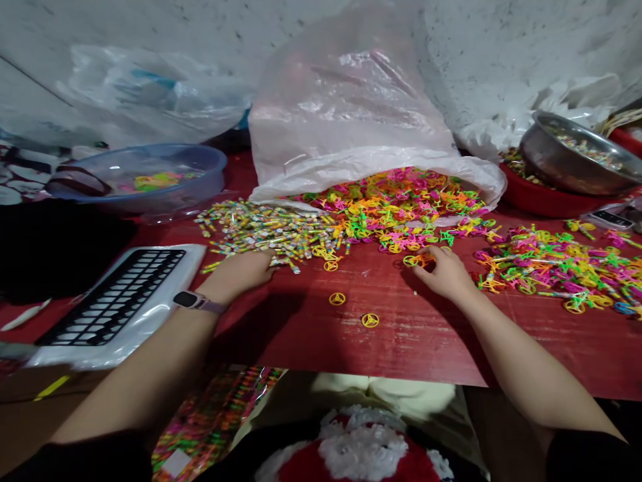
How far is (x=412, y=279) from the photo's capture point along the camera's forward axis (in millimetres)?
404

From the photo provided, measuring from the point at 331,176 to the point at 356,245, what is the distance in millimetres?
209

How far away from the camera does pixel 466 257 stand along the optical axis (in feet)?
1.373

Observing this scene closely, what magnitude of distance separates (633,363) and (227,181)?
3.916 feet

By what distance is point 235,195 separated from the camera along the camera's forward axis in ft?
2.461

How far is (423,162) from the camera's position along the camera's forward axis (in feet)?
1.158

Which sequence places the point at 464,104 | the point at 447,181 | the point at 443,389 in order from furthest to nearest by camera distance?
the point at 464,104
the point at 447,181
the point at 443,389

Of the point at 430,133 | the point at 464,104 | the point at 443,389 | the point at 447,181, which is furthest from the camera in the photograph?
the point at 464,104

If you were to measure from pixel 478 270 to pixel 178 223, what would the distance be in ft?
2.560

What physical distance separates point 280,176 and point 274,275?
0.907ft

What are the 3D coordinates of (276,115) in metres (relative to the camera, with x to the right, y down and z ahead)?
(-0.106, -0.435, 0.610)

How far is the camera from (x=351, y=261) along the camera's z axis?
1.568ft

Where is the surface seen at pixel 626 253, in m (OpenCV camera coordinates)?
(0.742, 0.043, 0.323)

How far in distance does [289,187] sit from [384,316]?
40.4 centimetres

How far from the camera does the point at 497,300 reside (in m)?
0.340

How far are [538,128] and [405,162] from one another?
0.337m

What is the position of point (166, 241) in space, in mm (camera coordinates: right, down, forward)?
(-373, 2, 676)

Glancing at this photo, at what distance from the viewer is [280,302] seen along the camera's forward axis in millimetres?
444

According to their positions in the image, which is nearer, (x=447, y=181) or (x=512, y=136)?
(x=447, y=181)

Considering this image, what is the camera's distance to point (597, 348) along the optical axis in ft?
0.788

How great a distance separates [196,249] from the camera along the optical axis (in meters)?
0.569

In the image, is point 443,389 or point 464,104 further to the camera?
point 464,104
